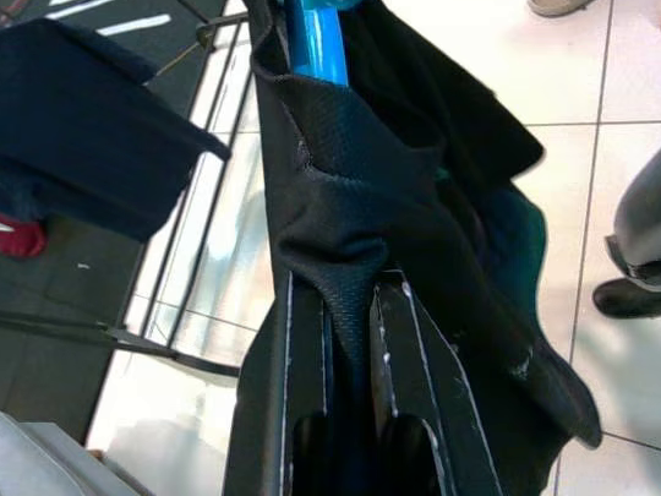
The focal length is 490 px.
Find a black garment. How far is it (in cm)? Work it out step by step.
Location: (75, 86)
Opposite edges: (16, 217), (140, 60)
Apparent size = √((140 − 16)² + (217 − 60)²) = 200 px
True size ≈ 38.9 cm
Depth = focal length × true size / apparent size = 490 × 38.9 / 200 = 95.3 cm
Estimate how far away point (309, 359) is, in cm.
7.2
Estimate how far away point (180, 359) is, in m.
1.099
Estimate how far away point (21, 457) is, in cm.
102.4
